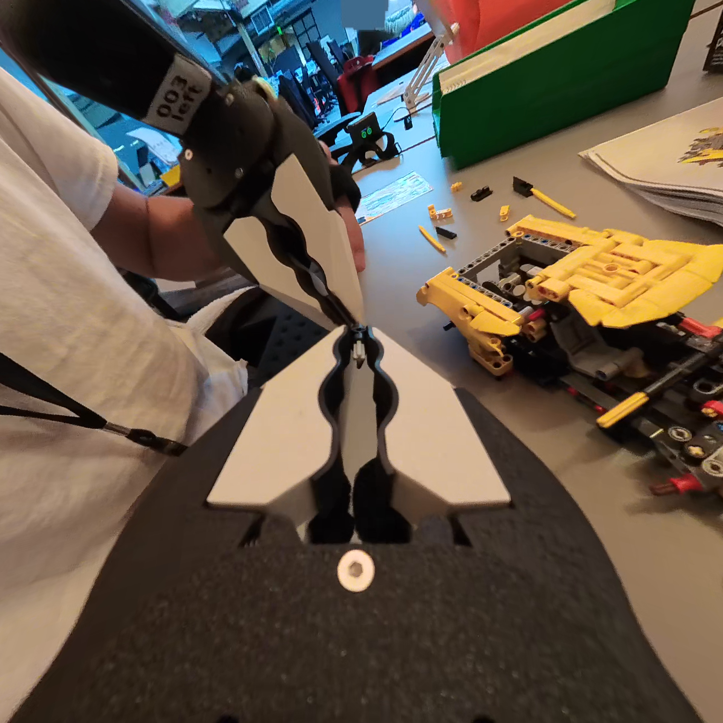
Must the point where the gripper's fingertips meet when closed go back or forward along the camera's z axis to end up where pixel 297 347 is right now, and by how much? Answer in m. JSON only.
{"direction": "forward", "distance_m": 0.154}

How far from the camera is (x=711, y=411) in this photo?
0.445 ft

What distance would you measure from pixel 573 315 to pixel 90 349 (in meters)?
0.321

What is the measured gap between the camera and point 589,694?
0.125 feet

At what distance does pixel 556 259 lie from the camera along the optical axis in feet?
0.722

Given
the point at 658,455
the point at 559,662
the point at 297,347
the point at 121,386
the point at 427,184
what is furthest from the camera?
the point at 427,184

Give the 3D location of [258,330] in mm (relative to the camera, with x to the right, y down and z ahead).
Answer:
(-158, -48, 466)

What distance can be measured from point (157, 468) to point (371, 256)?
337 millimetres

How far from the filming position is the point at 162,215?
0.360 meters

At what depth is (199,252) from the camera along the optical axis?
363mm

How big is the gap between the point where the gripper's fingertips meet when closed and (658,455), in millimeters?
164

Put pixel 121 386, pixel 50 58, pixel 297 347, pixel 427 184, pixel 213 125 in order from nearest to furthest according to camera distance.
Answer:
pixel 50 58 < pixel 213 125 < pixel 121 386 < pixel 297 347 < pixel 427 184

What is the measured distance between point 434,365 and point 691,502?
156 millimetres

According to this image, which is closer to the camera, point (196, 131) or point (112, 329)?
point (196, 131)

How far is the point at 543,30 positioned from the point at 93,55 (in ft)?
2.228

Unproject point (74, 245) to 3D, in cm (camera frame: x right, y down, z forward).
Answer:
(-21.6, -8.8, 22.9)

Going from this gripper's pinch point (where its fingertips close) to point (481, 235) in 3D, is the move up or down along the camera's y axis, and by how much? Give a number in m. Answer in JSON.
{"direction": "up", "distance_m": 0.127}

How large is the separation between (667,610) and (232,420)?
0.599ft

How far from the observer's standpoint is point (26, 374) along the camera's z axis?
0.179m

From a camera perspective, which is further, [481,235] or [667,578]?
[481,235]

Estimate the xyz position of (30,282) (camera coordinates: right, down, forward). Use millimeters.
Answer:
(-216, -52, 197)

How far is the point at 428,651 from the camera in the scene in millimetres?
41

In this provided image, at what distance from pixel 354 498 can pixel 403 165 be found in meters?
0.642

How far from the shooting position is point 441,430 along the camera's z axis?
0.264ft

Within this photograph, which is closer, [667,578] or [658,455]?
[667,578]

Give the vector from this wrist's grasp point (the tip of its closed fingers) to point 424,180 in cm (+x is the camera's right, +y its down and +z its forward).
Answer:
(10.7, -28.8, 35.7)

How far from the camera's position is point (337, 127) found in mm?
1227
